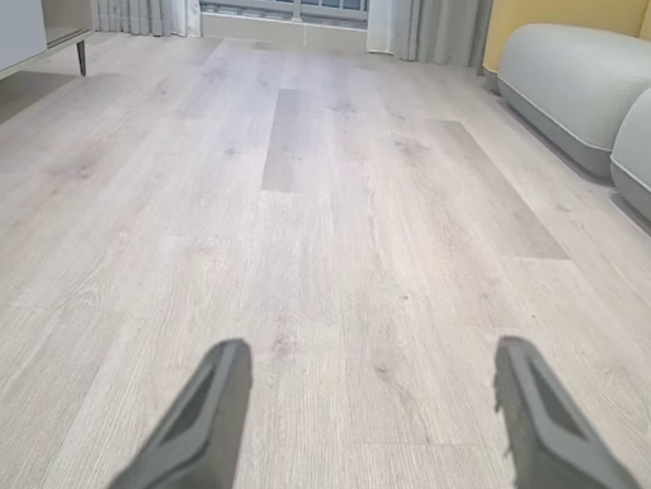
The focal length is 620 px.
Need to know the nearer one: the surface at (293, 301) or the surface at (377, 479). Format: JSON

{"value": "surface at (377, 479)"}

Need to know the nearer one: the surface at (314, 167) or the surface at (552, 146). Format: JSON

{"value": "surface at (314, 167)"}

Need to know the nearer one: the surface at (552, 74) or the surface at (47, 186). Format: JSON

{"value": "surface at (47, 186)"}

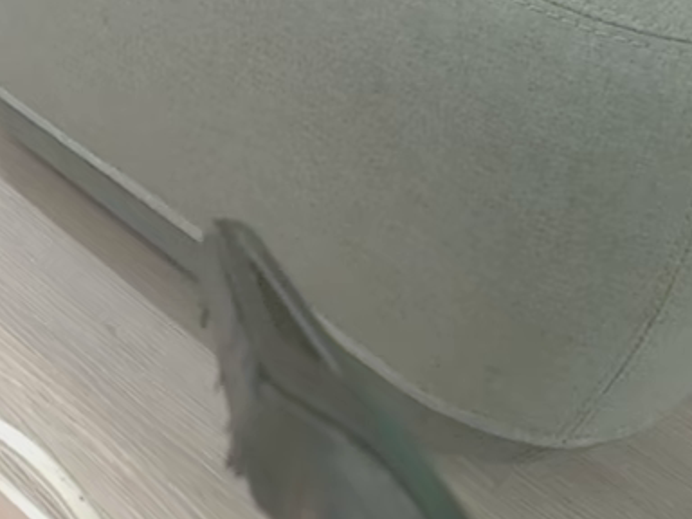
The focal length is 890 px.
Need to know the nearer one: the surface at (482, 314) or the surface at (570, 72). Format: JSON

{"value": "surface at (570, 72)"}

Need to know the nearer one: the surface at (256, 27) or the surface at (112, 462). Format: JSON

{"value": "surface at (256, 27)"}

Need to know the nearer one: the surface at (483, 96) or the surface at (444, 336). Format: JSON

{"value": "surface at (483, 96)"}

